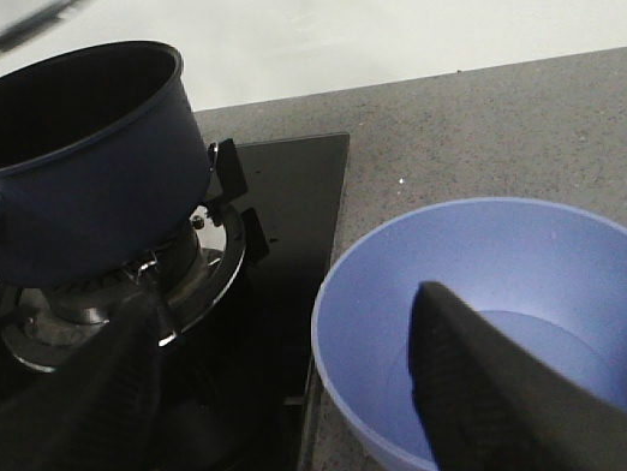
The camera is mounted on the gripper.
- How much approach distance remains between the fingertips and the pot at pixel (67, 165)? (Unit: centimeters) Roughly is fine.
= 19
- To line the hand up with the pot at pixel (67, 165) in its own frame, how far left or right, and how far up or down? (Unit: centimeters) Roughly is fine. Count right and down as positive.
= [-11, 3]
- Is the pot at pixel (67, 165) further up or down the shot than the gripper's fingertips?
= up
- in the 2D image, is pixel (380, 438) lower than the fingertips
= yes
